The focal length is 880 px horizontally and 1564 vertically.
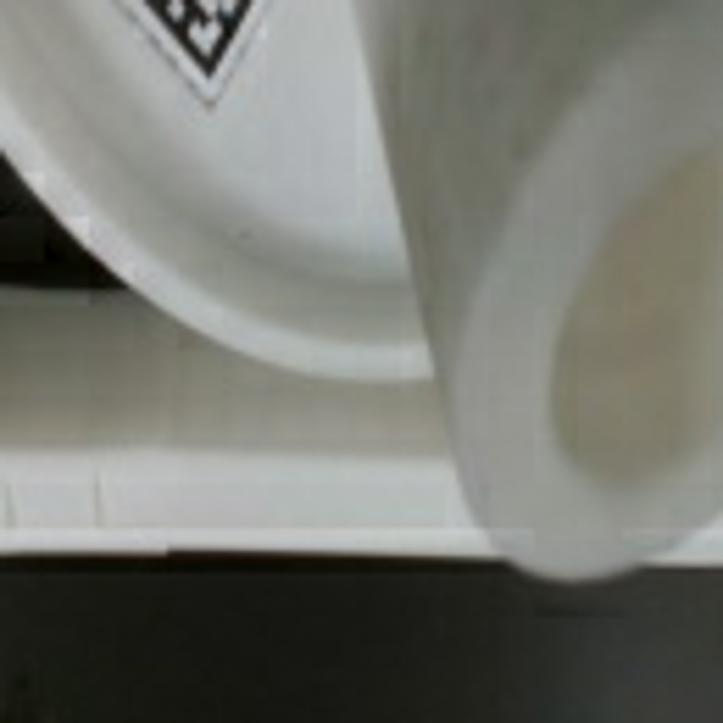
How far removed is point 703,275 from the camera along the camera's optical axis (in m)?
0.08

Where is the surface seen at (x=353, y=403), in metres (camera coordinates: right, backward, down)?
(-0.002, -0.204, 0.005)

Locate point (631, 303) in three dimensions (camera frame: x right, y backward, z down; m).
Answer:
(0.026, -0.083, -0.003)

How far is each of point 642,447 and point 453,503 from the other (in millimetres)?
124

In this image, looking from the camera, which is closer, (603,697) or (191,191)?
(191,191)

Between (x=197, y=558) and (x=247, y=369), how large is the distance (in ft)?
0.21

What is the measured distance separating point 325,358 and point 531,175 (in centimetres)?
13.8

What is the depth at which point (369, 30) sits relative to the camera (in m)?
0.09

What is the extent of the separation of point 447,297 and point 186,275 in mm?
125

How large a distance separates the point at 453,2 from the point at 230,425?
130 millimetres

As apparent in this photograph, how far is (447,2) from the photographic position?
7.7cm

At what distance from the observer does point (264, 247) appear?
200 mm

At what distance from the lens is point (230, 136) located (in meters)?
0.19

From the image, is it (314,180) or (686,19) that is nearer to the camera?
(686,19)

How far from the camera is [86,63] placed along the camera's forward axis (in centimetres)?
18.0

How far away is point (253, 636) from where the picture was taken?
272 millimetres

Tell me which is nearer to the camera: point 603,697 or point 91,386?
point 91,386

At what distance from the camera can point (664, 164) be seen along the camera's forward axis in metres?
0.07

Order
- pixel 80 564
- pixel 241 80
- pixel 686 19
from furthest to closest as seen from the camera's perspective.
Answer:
1. pixel 80 564
2. pixel 241 80
3. pixel 686 19

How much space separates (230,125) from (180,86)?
0.01 m

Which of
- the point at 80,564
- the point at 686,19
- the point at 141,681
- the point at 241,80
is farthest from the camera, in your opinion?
the point at 141,681

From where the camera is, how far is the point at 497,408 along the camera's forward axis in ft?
0.25

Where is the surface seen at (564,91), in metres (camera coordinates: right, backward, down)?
(0.015, -0.065, -0.011)
